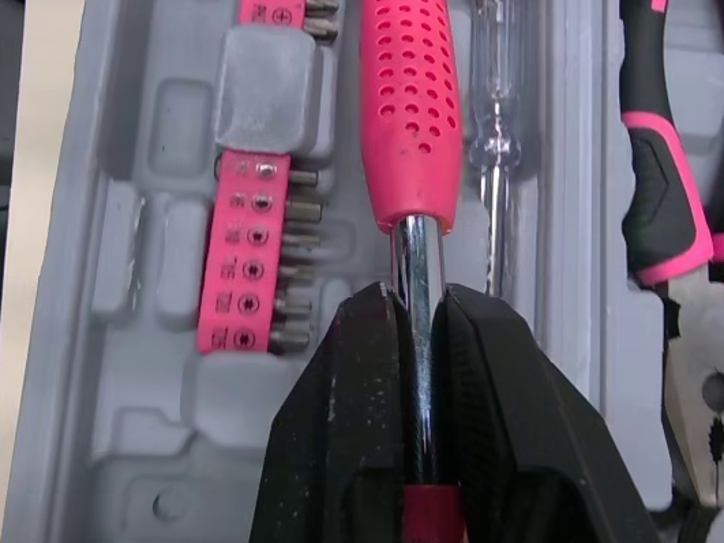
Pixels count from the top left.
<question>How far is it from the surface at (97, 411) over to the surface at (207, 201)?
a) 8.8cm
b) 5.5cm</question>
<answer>b</answer>
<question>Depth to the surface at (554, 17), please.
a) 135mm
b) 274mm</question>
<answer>a</answer>
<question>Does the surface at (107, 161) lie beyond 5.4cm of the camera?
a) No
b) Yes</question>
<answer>b</answer>
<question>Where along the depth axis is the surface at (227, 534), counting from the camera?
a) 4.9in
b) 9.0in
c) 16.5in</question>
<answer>a</answer>
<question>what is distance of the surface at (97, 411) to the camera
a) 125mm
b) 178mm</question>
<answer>a</answer>
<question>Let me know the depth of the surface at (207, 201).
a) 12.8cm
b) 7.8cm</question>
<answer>a</answer>
